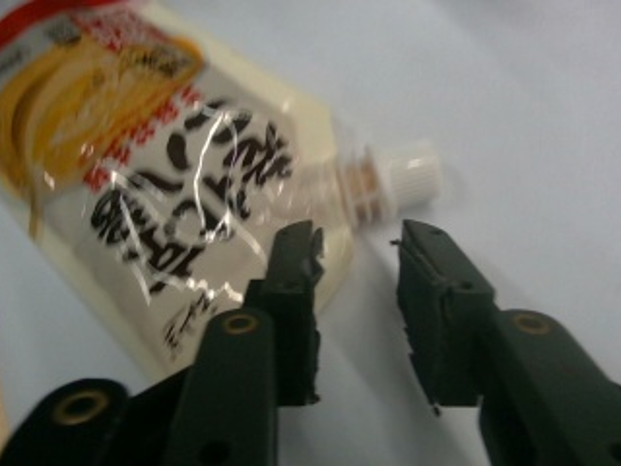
Prompt: The white cap at [406, 166] — how wide is it in reality? Use millimeters. Number only.
Response: 19

Prompt: Measure the straight-line distance from the packet at [148, 150] to the white cap at [406, 166]. Use millimeters. Number only.
Response: 78

